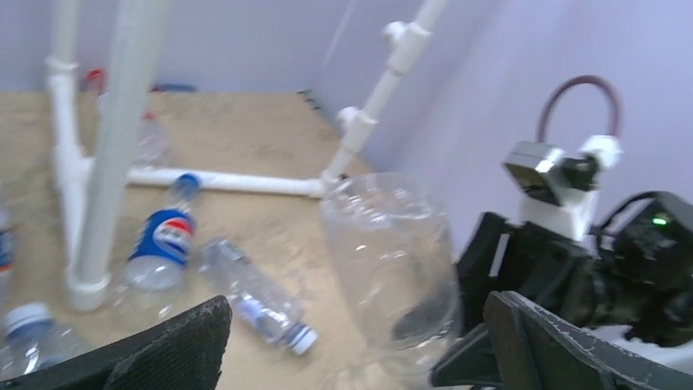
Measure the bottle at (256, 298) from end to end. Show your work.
Real size ≈ 17.9 cm
Edge pixels: (203, 247), (308, 347)
Apparent size = sqrt((308 - 203)^2 + (347 - 247)^2) = 145 px
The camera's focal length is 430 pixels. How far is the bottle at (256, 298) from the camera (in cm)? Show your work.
Depth = focal length * real size / apparent size = 430 * 17.9 / 145 = 53.1 cm
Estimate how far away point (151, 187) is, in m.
0.583
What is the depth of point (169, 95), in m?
0.746
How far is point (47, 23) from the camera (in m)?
0.576
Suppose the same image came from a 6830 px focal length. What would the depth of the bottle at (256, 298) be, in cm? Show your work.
Depth = focal length * real size / apparent size = 6830 * 17.9 / 145 = 843.2 cm
